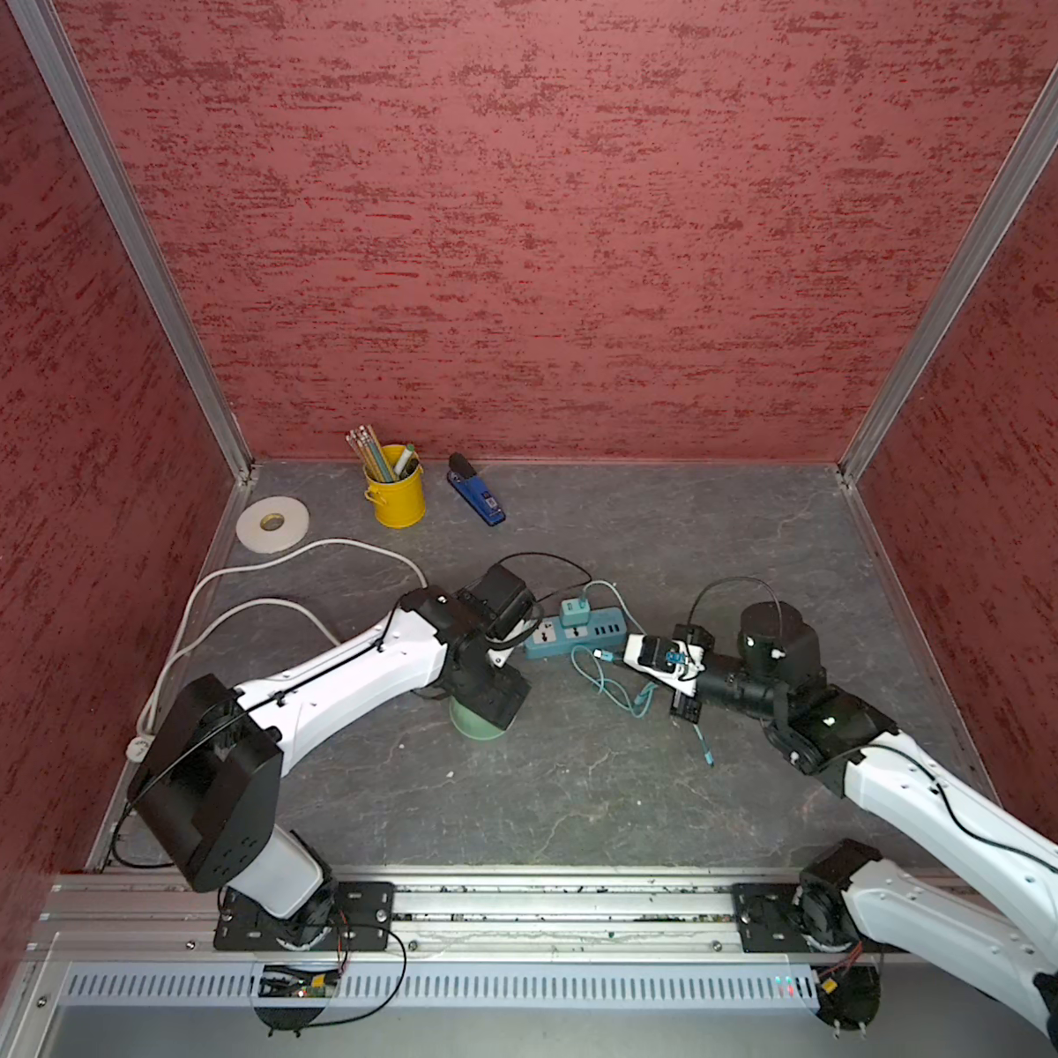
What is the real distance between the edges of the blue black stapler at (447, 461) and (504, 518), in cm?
15.8
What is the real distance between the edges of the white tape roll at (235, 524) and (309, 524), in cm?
13.2
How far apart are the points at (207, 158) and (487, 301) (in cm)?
41.2
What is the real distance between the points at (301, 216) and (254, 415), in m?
0.411
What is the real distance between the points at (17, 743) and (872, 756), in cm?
88.5
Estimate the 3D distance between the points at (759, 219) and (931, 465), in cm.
49.5
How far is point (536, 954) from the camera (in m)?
0.738
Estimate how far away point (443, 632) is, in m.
0.585
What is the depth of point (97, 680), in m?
0.850
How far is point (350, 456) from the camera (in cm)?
104.1
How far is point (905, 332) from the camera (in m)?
1.044
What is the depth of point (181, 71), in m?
0.765
